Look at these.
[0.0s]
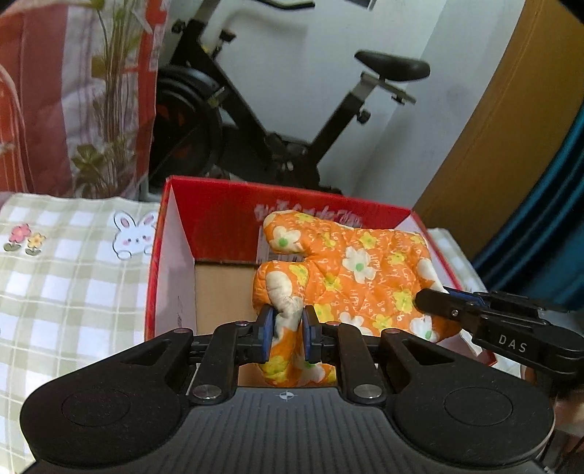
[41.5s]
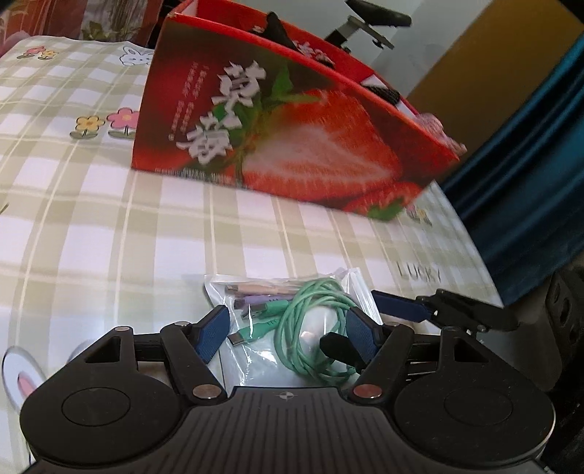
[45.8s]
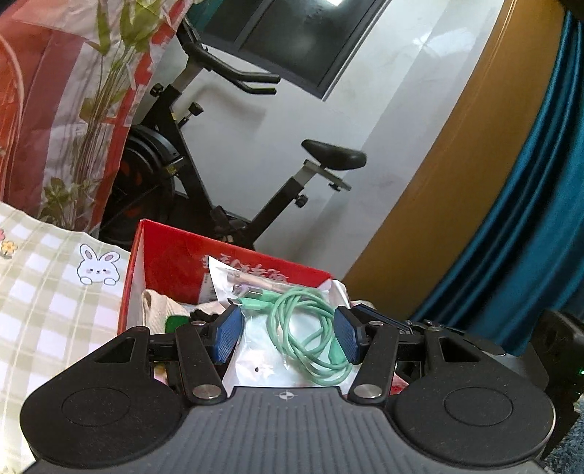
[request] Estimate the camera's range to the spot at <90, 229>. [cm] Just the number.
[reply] 77.8
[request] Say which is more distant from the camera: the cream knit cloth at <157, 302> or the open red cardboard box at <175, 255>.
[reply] open red cardboard box
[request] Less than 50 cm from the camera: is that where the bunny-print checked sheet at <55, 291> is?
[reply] Yep
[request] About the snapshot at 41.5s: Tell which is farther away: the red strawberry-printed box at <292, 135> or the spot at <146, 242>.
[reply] red strawberry-printed box at <292, 135>
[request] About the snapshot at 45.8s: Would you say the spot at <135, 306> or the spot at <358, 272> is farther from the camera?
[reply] spot at <358, 272>
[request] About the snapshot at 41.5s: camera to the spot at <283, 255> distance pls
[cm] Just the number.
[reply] 22.2
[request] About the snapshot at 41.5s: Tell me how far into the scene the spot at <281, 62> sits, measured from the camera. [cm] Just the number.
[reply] 14.5
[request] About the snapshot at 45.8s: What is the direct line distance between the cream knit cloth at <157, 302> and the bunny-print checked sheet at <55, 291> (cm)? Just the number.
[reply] 16.5
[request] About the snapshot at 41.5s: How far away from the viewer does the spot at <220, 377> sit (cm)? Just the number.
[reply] 14.3
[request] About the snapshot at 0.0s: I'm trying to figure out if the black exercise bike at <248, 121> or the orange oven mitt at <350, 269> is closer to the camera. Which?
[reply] orange oven mitt
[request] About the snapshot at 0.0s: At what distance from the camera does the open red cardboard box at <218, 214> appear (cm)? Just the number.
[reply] 27.7
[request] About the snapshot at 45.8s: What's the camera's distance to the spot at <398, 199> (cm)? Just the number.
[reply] 82.7
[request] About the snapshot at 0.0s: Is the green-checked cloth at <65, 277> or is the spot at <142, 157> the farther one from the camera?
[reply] spot at <142, 157>
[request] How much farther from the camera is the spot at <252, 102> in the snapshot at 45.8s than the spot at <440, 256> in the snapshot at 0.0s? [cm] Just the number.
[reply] 80.7
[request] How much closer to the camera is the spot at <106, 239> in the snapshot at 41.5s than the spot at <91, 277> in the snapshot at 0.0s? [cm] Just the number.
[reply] 11.0
